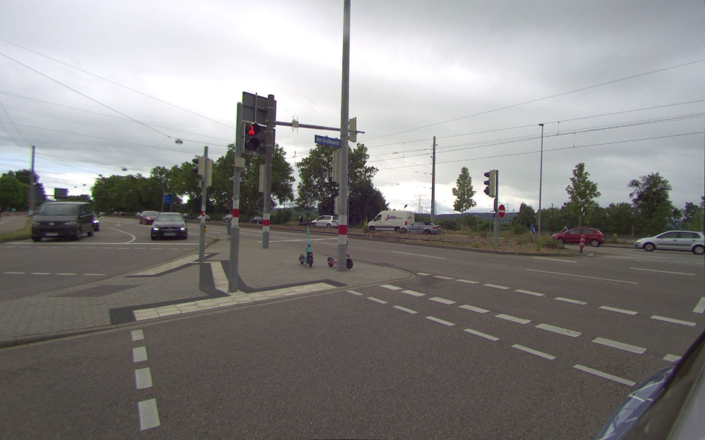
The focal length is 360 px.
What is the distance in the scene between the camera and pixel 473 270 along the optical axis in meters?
10.2

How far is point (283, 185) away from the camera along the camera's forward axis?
237ft

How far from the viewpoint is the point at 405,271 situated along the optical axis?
9811 mm

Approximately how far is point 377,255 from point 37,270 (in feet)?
33.3

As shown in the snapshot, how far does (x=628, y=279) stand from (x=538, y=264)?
2.72 meters

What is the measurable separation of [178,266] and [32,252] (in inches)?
314

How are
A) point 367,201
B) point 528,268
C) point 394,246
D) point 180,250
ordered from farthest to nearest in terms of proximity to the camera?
point 367,201, point 394,246, point 180,250, point 528,268

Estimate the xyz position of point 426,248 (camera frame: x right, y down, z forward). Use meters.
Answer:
(3.57, 1.43, 16.62)

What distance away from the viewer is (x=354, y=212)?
56515mm

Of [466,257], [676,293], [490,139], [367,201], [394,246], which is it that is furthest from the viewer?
[367,201]

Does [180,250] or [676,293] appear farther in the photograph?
[180,250]

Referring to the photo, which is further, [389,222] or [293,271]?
[389,222]

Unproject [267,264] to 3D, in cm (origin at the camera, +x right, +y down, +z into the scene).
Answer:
(-241, 141, 1100)

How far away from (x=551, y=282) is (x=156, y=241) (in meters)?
18.0

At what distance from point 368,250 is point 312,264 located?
513 centimetres

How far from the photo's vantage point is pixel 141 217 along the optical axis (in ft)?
134

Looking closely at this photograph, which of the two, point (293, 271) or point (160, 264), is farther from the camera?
point (160, 264)

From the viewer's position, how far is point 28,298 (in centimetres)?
643

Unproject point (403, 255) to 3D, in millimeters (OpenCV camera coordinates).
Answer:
(2058, 1429, 13486)

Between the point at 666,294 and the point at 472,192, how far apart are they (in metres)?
38.6

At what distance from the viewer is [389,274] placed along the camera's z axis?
8906 mm

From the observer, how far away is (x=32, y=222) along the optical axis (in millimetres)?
17807

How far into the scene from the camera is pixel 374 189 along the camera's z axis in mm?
56731
